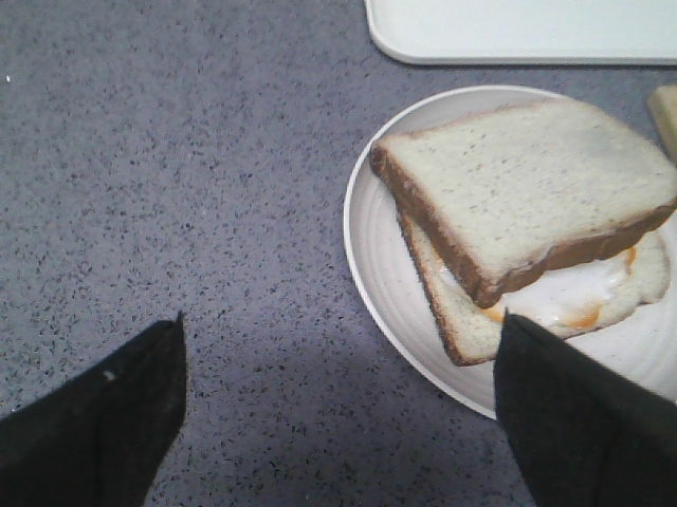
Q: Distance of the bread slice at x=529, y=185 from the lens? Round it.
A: Somewhere near 26 centimeters.
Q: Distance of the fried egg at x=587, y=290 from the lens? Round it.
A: Somewhere near 26 centimeters.
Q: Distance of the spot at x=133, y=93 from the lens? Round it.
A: Somewhere near 32 centimeters.
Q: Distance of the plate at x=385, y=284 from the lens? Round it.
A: Somewhere near 27 centimeters.
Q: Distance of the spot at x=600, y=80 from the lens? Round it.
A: Somewhere near 36 centimeters.
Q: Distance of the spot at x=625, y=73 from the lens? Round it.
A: Somewhere near 36 centimeters.
